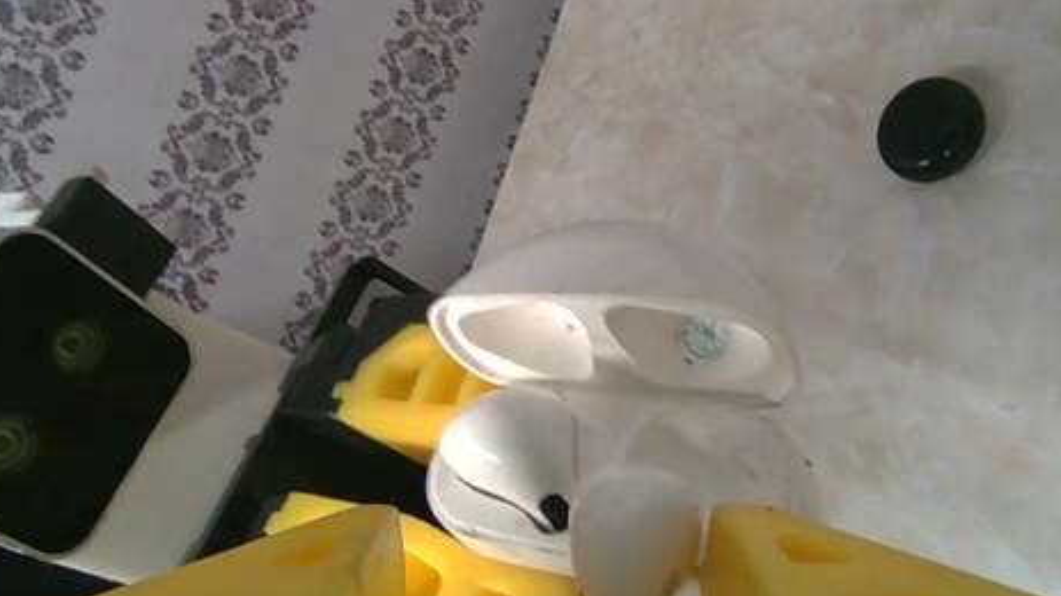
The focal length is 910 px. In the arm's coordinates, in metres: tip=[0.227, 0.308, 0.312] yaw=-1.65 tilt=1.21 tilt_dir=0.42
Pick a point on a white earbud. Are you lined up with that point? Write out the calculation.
White earbud: pixel (509, 445)
Going straight down, the gripper lands at: (590, 553)
Offset right in the image ~ -0.010 m
Offset up in the image ~ 0.013 m
Image right, in the arm's axes = (cos(yaw), sin(yaw)) = (cos(-1.65), sin(-1.65)) = (-0.079, -0.997)
Image up, in the arm's axes = (-sin(yaw), cos(yaw)) = (0.997, -0.079)
Move = offset right * image right + offset up * image up = -0.010 * (-0.079, -0.997) + 0.013 * (0.997, -0.079) = (0.014, 0.009) m
New position = tip + move = (0.227, 0.308) + (0.014, 0.009) = (0.241, 0.317) m
Distance to move = sqrt(0.014**2 + 0.009**2) = 0.017 m
Lined up (within 0.02 m)? 0.017 < 0.02, so yes
